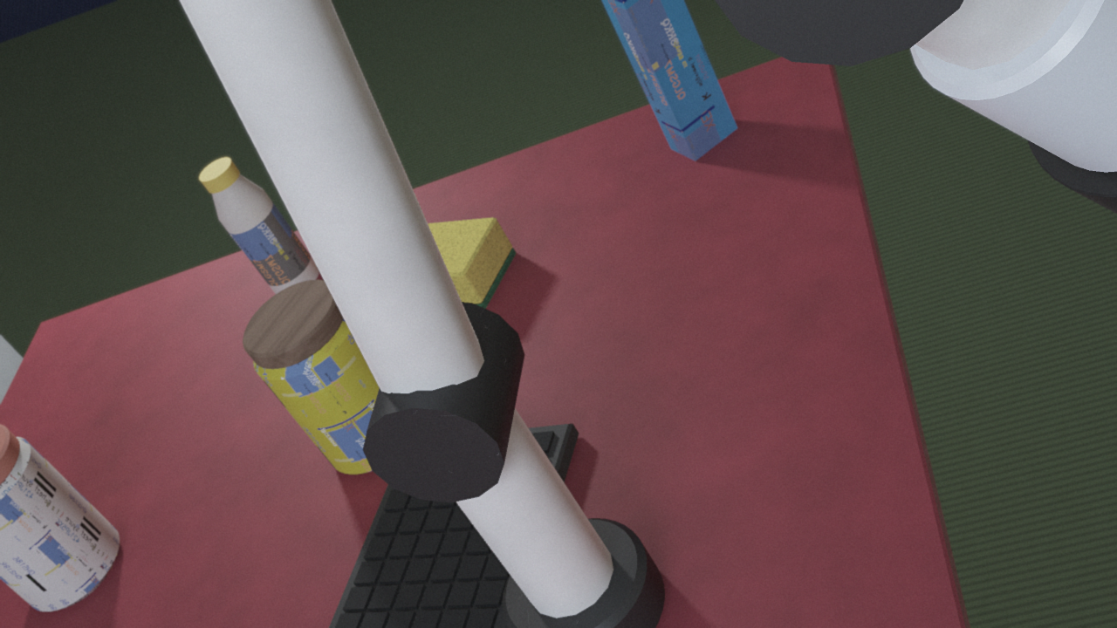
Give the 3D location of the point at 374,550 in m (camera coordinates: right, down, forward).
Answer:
(-0.116, 0.150, 0.831)

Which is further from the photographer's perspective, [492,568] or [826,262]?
[826,262]

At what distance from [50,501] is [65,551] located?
0.039 meters

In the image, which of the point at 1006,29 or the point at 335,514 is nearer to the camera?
the point at 1006,29

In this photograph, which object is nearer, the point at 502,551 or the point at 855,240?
the point at 502,551

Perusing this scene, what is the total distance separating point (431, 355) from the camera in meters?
0.584

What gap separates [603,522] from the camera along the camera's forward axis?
2.429 feet

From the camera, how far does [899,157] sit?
2248 mm

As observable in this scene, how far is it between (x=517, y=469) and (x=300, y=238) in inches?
24.35

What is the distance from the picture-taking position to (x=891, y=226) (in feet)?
6.987

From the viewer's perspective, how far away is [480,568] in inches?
30.75

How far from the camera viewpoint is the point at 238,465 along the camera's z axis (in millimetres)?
989

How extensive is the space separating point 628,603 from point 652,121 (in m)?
0.507

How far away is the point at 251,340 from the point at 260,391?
192 millimetres

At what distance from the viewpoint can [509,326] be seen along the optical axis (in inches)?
25.35

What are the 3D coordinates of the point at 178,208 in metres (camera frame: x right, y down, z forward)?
(-0.959, -0.265, 3.317)

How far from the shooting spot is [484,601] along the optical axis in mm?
761
